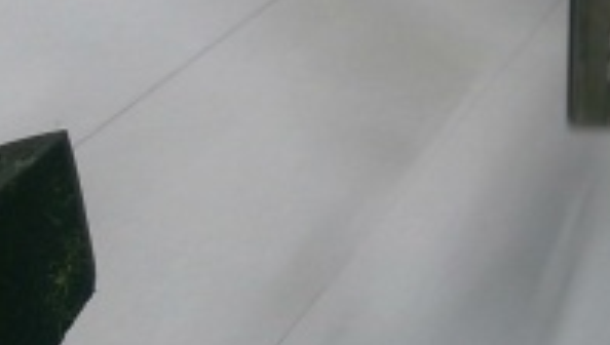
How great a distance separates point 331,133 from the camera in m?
0.24

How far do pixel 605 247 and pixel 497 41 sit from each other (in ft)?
0.34

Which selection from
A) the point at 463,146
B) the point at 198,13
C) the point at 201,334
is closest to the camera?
the point at 201,334

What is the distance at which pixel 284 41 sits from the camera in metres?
0.27

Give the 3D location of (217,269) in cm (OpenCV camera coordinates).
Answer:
(-2.6, 2.9, 20.2)

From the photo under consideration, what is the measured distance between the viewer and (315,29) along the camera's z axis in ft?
0.89

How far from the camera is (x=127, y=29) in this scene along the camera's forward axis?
0.853ft

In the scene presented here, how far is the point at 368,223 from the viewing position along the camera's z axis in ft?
0.72

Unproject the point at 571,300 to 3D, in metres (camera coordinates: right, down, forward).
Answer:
(0.087, 0.042, 0.209)

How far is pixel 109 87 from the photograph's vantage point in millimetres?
241

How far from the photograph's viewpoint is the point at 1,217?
7.6cm

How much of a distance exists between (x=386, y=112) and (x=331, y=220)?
0.06m

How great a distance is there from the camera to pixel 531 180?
238 millimetres

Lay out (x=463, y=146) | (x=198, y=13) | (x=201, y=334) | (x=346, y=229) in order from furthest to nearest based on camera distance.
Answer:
(x=198, y=13) → (x=463, y=146) → (x=346, y=229) → (x=201, y=334)

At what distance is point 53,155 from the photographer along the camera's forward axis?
0.287 ft

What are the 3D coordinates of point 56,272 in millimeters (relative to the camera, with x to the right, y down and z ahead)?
(-31, 13, 87)

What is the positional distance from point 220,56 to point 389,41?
0.07 m

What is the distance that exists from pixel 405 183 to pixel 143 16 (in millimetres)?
119

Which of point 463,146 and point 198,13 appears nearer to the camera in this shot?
point 463,146

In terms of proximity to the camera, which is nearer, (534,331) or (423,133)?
(534,331)

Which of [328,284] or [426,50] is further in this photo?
[426,50]

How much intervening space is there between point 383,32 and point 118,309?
15.4 centimetres

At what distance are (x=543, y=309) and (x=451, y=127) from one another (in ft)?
0.25
